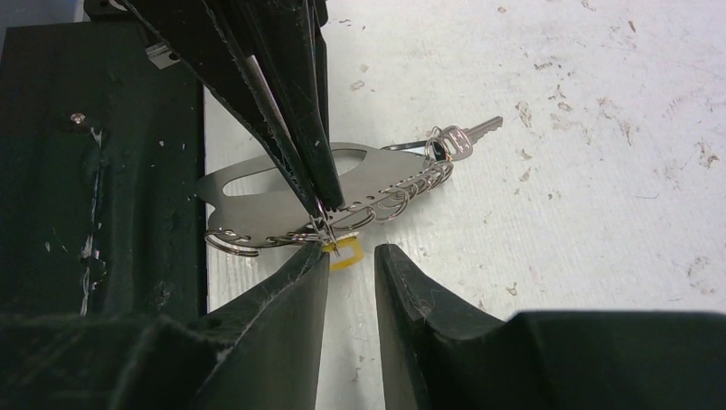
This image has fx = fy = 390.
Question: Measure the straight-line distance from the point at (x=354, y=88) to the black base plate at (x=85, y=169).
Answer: ~18.6 centimeters

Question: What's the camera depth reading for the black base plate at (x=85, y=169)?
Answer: ~24.5 centimeters

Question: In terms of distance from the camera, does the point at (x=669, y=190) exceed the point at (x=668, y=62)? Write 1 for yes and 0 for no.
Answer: 0

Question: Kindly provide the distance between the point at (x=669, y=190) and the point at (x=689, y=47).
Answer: ~14.1 centimeters

